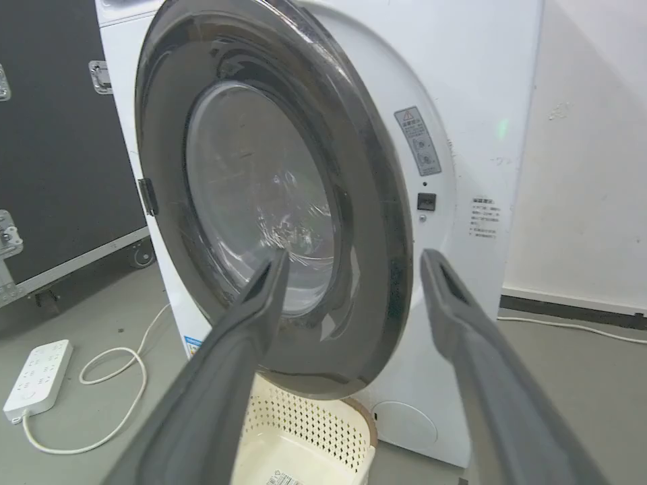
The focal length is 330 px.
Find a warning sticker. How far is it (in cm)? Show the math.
Position in the image: (418, 141)
Edge pixels: (405, 108), (433, 174)
Span in the image = sqrt((433 - 405)^2 + (174 - 108)^2) = 72 px
Physical span: about 8.2 cm
Distance = focal length * physical span / span in the image = 330 * 8.2 / 72 = 37.6 cm
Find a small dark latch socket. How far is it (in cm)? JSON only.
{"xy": [426, 200], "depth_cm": 40.7}
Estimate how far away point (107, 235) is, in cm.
115.0
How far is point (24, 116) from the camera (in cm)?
87.4
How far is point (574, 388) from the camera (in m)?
0.71
